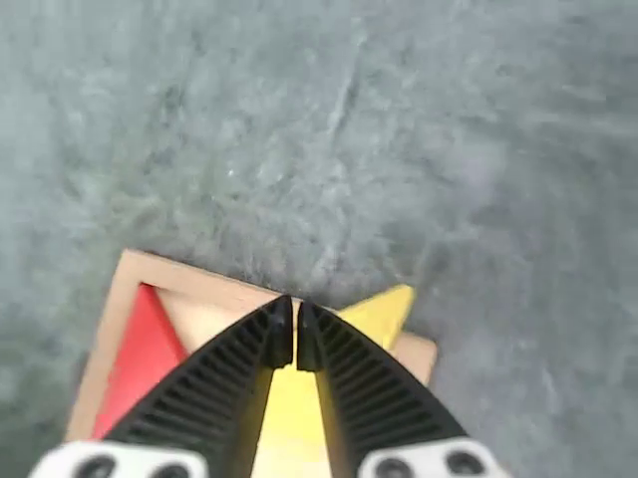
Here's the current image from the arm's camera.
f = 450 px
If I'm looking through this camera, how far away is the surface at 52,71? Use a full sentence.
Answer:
The z-distance from the camera to the surface at 52,71 is 17.5 centimetres.
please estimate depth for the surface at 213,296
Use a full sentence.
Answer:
The distance from the camera to the surface at 213,296 is 17.2 centimetres.
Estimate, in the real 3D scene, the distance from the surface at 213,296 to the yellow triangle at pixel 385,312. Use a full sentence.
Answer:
The actual distance between the surface at 213,296 and the yellow triangle at pixel 385,312 is close to 6.5 centimetres.
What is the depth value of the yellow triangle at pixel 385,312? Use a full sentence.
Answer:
The camera is separated from the yellow triangle at pixel 385,312 by 16.7 centimetres.
